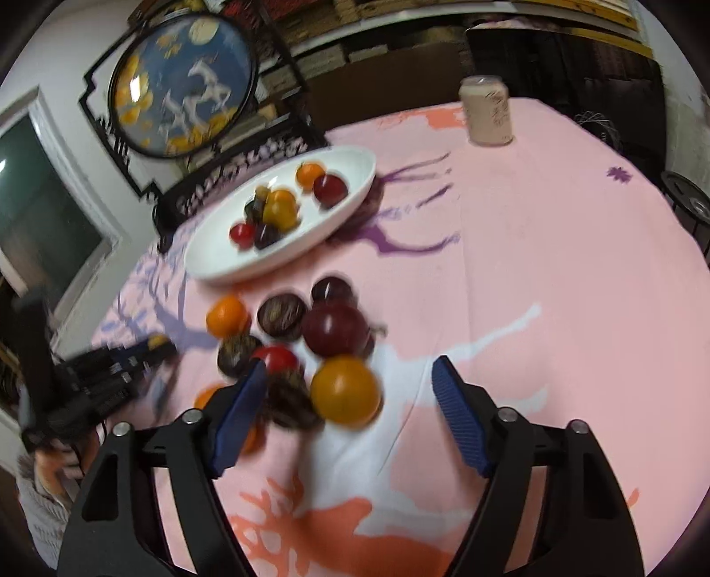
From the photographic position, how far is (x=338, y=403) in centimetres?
12.2

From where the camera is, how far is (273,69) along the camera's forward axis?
0.892 m

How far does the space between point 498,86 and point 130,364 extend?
0.478 meters

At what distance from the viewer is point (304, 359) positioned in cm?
17.9

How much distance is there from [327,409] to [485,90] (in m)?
0.362

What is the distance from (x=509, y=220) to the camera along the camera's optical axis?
0.190 metres

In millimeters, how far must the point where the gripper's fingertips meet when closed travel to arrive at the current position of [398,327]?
51

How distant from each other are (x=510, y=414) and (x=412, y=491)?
7.1 cm

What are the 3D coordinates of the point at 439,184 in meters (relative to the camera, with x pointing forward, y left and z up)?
(0.255, -0.091, 0.108)

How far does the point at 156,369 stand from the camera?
229mm

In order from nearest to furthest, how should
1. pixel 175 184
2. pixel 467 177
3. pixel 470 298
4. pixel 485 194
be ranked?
pixel 470 298, pixel 485 194, pixel 467 177, pixel 175 184

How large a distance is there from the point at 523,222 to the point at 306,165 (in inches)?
10.07

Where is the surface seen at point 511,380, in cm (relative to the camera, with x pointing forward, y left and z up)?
(12.0, -8.4, -4.7)

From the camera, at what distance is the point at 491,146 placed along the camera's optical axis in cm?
28.4

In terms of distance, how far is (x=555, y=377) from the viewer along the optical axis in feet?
0.355

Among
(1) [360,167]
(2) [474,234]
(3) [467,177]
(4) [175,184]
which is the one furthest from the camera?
(4) [175,184]

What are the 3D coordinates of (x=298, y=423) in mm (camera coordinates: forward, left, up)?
(132, 28, -71)

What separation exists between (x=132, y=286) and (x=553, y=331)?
2.080ft

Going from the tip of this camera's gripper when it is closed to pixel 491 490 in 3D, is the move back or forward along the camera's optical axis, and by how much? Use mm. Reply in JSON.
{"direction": "back", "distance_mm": 86}

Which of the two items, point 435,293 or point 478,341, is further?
point 435,293

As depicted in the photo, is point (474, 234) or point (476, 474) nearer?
point (476, 474)

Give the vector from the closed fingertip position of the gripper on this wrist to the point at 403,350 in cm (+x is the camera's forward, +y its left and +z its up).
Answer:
(2.9, -3.0, 0.0)

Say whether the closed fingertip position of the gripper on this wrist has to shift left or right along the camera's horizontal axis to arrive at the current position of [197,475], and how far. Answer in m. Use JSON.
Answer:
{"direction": "left", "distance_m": 0.038}

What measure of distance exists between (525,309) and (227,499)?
0.724ft

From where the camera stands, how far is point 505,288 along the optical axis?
0.155 m

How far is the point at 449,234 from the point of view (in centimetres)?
20.5

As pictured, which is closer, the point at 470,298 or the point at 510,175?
the point at 470,298
